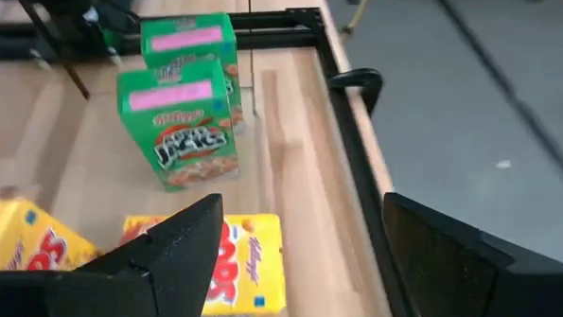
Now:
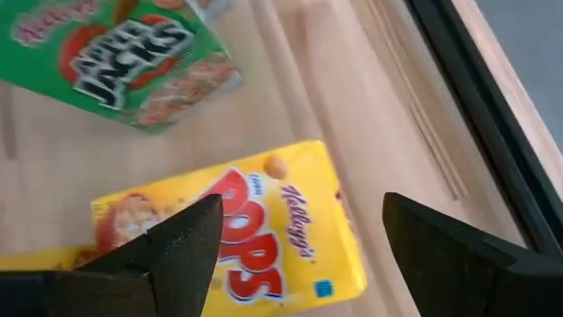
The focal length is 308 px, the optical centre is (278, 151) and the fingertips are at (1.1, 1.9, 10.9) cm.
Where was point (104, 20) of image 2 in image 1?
[192, 123]
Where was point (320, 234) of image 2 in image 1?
[264, 269]
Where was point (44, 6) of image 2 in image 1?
[175, 112]
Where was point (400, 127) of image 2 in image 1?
[328, 228]
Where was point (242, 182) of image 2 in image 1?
[228, 227]
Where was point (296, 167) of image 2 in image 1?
[260, 227]
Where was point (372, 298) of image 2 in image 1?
out of view
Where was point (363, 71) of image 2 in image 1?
[313, 190]
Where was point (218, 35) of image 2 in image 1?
[236, 145]
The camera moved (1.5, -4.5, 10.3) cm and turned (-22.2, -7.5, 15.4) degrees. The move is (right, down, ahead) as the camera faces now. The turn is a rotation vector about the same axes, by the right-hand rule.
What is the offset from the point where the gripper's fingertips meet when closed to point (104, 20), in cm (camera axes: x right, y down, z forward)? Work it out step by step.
Match in image 1: (192, 123)
Lens distortion: small
With the camera's turn undone = (192, 123) rotated by (22.2, 7.5, -15.4) degrees = (206, 18)
Disparity in x = 206 - 104 = 102 px
Pixels from centre = 206 - 278 = -72 px
Depth = (focal length · move right - pixels from centre · move ahead) / disparity = (308 · 1.5 - (-72) · 10.3) / 102 = (462 - (-741.6)) / 102 = 1203.6 / 102 = 11.8 cm
Right of the camera ≈ -6.8 cm
Down from the camera ≈ -5.1 cm
From the fingertips = (right, down, depth) - fingertips = (-6.8, -5.1, 11.8) - (1.1, 1.9, 10.9) = (-7.9, -7.0, 0.9) cm
Would the fingertips close on that exact spot? no
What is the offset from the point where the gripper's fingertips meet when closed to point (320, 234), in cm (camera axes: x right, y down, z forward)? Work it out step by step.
Match in image 1: (264, 269)
Lens distortion: small
With the camera's turn undone = (264, 269) rotated by (22.2, 7.5, -15.4) degrees = (319, 140)
Disparity in y = 140 - 234 = -94 px
Pixels from centre = 140 - 151 = -11 px
Depth = (focal length · move down - pixels from centre · move ahead) / disparity = (308 · (-4.5) - (-11) · 10.3) / (-94) = (-1386 - (-113.3)) / (-94) = -1272.7 / (-94) = 13.5 cm
Right of the camera = (x - centre x) · depth / focal length = (320 - 278) · 13.5 / 308 = 1.8 cm
Down from the camera = (y - centre y) · depth / focal length = (234 - 151) · 13.5 / 308 = 3.6 cm
From the fingertips = (right, down, depth) - fingertips = (1.8, 3.6, 13.5) - (1.1, 1.9, 10.9) = (0.7, 1.7, 2.6) cm
Would the fingertips close on that exact spot? no
